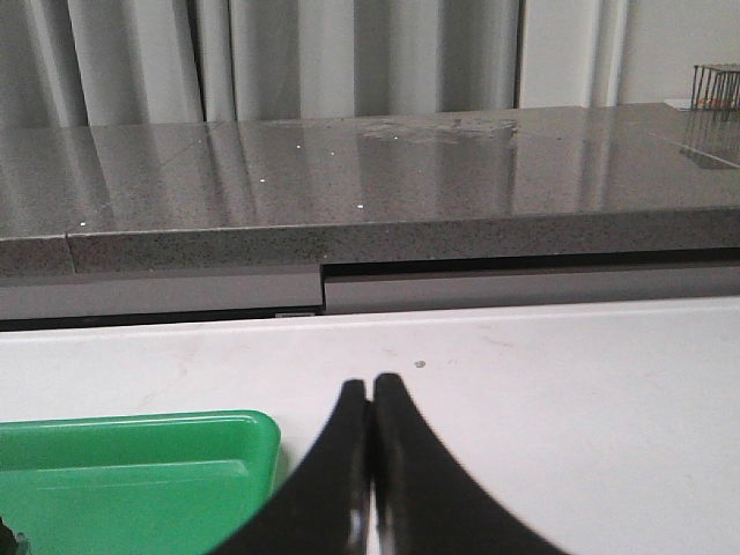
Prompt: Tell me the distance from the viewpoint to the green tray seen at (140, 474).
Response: Its depth is about 14.9 in.

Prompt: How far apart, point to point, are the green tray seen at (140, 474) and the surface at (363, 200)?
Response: They're about 12.9 in apart.

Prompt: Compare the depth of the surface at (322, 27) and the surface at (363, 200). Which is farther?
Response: The surface at (322, 27), by depth.

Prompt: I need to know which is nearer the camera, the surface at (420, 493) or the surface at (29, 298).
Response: Closer: the surface at (420, 493)

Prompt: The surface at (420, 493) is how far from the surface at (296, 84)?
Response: My estimate is 45.7 in.

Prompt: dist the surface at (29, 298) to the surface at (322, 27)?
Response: They're about 30.1 in apart.

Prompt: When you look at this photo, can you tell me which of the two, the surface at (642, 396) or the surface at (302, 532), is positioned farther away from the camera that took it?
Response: Looks like the surface at (642, 396).

